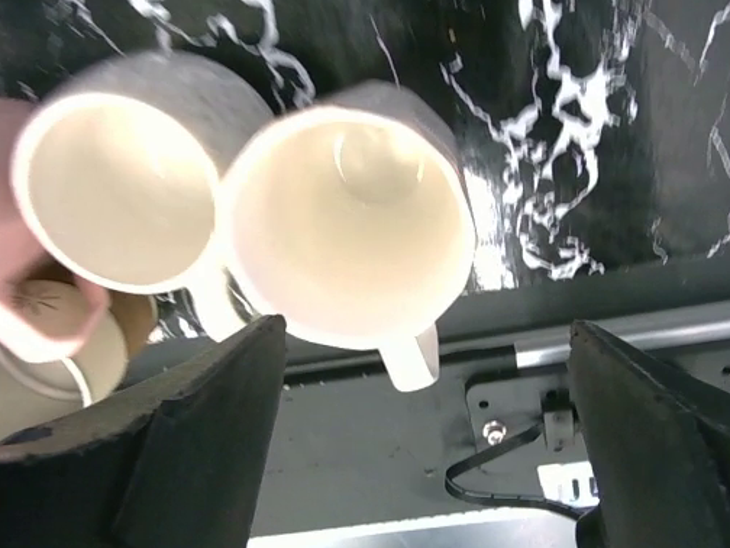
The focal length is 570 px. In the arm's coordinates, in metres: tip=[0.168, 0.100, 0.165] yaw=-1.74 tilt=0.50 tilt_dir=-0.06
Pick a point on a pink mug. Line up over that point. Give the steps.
Pink mug: at (0, 251)
Where the gripper would land: (434, 261)
Error right in the picture ≈ -0.165 m
Error up in the picture ≈ 0.000 m
Picture right, in the arm's axes = (cos(yaw), sin(yaw)) = (cos(-1.74), sin(-1.74)) = (-0.168, -0.986)
Picture up, in the arm's axes = (-sin(yaw), cos(yaw)) = (0.986, -0.168)
Move = error right × picture right + error up × picture up = -0.165 × (-0.168, -0.986) + 0.000 × (0.986, -0.168) = (0.028, 0.163) m
Target = tip + move = (0.168, 0.100) + (0.028, 0.163) = (0.196, 0.263) m
Distance to move = √(0.028² + 0.163²) = 0.165 m
Lined up before moving (within 0.02 m)? 0.165 ≥ 0.02, so no
